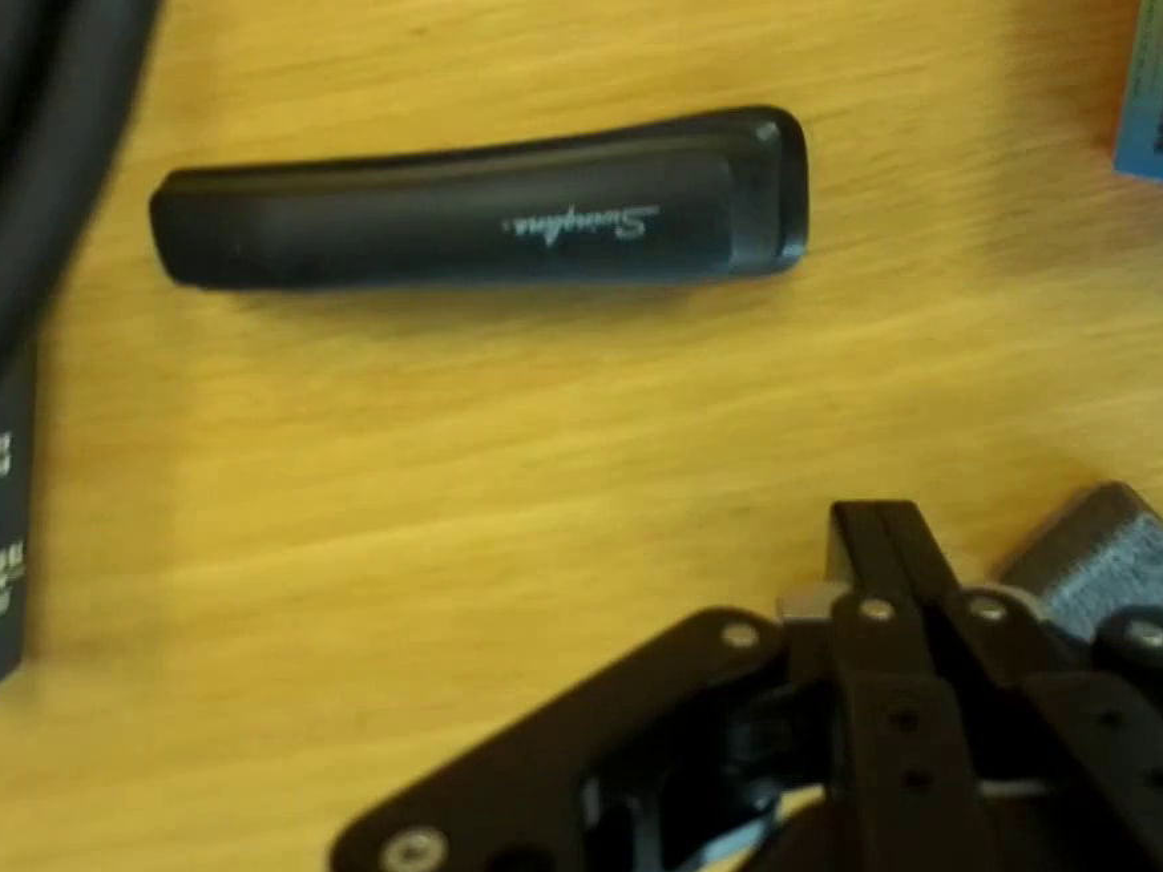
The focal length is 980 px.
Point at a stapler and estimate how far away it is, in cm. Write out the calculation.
Position in the image: (447, 217)
Opposite edges: (154, 236), (807, 187)
Size in pixels = sqrt((807 - 154)^2 + (236 - 187)^2) = 655 px
Actual size: about 16.5 cm
Depth = focal length * actual size / size in pixels = 980 * 16.5 / 655 = 24.7 cm
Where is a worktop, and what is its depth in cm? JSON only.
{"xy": [433, 509], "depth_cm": 30.7}
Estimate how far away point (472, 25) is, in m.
0.256
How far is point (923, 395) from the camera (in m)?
0.294
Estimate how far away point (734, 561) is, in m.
0.314
